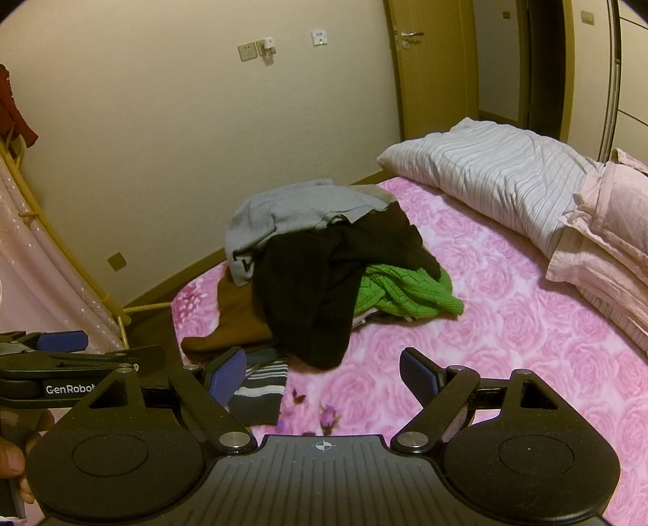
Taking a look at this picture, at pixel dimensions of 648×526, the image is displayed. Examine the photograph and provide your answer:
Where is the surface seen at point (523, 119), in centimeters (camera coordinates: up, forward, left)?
(175.3, 242.5, -223.5)

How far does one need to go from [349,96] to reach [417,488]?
184.8 centimetres

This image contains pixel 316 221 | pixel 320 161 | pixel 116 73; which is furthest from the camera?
pixel 320 161

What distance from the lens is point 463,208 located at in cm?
85.0

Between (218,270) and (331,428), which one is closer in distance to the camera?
(331,428)

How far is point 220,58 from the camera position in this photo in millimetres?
1060

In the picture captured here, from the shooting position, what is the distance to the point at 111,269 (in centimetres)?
135.5

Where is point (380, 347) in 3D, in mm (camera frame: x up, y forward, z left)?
(-133, 574, -117)

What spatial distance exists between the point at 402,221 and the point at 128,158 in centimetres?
122.6

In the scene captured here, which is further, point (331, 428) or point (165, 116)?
point (165, 116)

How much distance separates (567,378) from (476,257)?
0.392 meters

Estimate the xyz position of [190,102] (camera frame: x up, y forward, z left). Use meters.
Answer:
(0.808, 1.123, 0.594)

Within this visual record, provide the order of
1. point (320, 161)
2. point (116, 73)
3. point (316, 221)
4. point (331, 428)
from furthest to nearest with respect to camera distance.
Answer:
point (320, 161) > point (116, 73) > point (316, 221) > point (331, 428)

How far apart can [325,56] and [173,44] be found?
790 millimetres

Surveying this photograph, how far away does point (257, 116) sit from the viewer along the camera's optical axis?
134.2 cm

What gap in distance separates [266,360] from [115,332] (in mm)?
1159

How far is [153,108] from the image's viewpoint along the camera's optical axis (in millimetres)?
1043

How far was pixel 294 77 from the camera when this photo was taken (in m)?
1.303

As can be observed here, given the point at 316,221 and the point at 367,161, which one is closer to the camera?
the point at 316,221

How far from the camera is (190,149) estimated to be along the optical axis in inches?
49.79

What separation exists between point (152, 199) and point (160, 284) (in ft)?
1.723

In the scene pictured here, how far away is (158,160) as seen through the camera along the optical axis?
3.952ft

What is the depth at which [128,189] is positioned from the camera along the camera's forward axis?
47.10 inches
